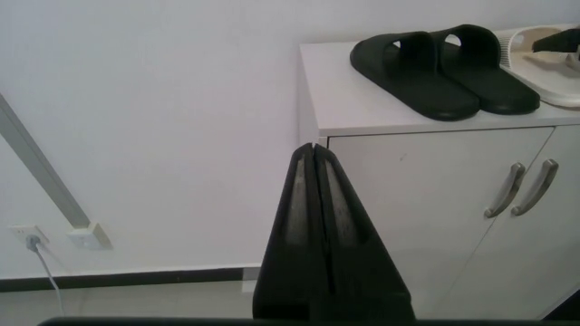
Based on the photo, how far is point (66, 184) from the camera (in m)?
0.63

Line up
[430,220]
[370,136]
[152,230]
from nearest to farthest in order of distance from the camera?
[370,136] → [430,220] → [152,230]

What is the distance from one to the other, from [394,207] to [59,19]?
0.55 m

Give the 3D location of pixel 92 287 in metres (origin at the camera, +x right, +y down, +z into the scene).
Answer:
(-0.583, 0.356, 0.872)

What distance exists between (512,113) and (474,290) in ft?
1.19

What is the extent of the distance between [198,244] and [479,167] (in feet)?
2.23

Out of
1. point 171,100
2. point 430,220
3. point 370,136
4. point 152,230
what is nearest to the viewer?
point 370,136

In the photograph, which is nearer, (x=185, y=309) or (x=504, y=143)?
(x=504, y=143)

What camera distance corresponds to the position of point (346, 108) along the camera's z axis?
29.4cm

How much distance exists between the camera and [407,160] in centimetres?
30.1

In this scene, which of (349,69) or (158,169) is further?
(158,169)

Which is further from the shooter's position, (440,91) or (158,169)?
(158,169)

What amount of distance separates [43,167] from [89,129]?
0.465 feet

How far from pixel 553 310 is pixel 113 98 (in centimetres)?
94.2

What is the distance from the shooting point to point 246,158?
61.6cm

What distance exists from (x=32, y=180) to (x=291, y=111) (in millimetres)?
567

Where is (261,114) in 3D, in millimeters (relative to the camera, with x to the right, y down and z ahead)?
(-52, -100, 557)

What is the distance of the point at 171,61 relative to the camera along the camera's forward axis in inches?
19.24

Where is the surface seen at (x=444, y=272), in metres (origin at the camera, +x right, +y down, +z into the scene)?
(0.241, 0.162, 0.455)

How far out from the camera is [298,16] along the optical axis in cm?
46.1

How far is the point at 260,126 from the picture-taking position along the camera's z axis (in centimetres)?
57.2

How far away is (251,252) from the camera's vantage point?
0.82 meters

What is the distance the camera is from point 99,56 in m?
0.48
